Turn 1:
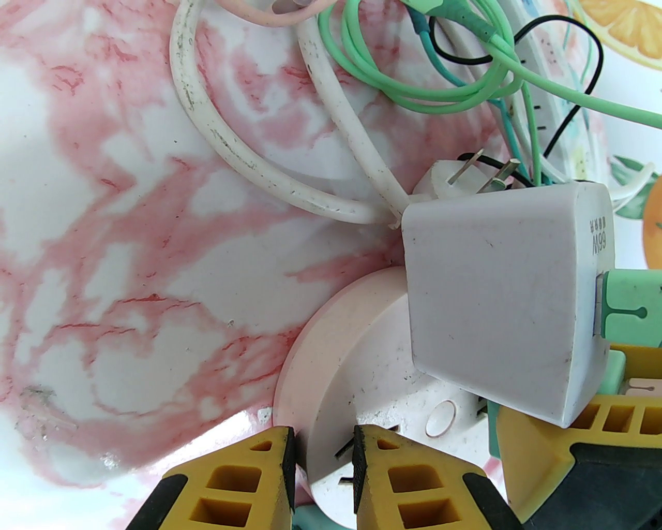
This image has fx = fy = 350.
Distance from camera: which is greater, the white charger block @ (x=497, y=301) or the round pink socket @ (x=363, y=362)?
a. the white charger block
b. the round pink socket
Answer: b.
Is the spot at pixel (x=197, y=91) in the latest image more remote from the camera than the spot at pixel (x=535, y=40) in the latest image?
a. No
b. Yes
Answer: a.
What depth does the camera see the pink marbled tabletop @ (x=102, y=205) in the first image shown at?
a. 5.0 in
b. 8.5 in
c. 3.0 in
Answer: c.
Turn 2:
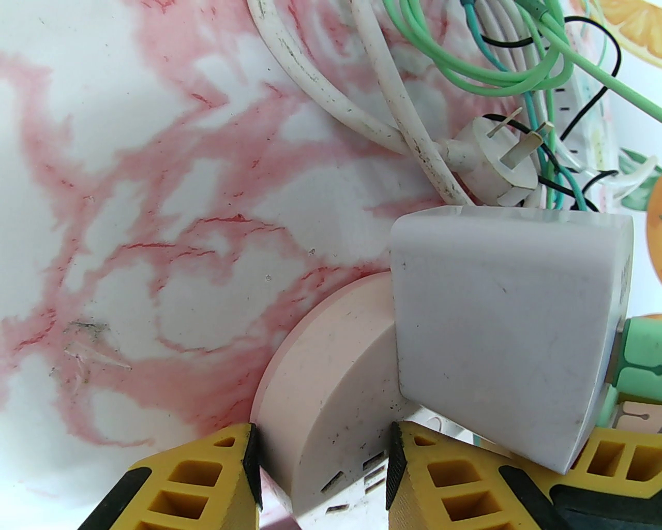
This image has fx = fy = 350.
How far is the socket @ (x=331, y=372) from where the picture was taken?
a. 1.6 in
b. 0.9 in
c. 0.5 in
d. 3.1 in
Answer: d.
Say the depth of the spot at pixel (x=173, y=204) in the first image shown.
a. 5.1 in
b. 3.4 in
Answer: b.
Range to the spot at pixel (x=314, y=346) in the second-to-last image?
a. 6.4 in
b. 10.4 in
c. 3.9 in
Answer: c.
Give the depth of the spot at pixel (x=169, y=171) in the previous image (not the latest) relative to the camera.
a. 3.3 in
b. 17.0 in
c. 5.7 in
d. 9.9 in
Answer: a.
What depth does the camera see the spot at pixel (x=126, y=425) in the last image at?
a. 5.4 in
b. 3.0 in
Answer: b.
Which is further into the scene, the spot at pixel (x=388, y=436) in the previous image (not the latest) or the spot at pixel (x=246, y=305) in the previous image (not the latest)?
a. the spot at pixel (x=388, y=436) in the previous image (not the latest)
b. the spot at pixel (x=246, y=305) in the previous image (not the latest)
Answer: b.
